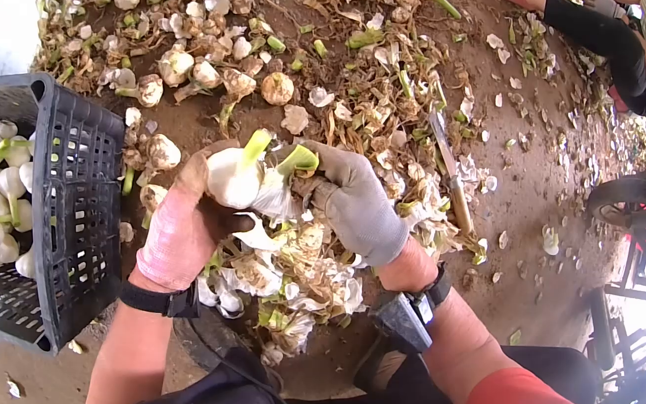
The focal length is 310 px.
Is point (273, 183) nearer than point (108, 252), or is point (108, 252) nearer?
point (273, 183)

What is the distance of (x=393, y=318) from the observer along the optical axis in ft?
0.83

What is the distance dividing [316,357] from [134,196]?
0.42m

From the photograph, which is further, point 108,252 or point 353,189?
point 108,252

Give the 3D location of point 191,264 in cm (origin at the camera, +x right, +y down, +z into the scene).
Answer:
(-11.9, 6.0, 26.0)

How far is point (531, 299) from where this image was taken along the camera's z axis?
69.7 centimetres

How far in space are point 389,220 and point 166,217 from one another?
187mm

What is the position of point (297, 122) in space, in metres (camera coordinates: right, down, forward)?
(-0.039, -0.125, 0.464)

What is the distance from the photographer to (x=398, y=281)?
11.32 inches

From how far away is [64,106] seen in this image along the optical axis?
21.7 centimetres

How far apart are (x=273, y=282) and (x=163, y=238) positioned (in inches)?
8.59

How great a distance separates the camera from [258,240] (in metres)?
0.38

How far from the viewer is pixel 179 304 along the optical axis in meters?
0.26

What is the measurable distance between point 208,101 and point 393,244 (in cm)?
35.1

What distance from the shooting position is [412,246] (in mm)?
275

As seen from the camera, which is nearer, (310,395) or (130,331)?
(130,331)

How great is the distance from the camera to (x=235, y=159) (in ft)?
0.82

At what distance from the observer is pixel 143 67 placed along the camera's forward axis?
0.40m

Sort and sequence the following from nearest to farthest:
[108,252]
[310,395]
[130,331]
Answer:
[130,331]
[108,252]
[310,395]

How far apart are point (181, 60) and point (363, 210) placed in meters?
0.35

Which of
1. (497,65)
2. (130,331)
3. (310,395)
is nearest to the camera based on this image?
(130,331)

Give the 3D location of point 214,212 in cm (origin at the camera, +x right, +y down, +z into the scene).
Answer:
(-10.7, 1.2, 28.9)

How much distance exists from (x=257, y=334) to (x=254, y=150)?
1.171 ft
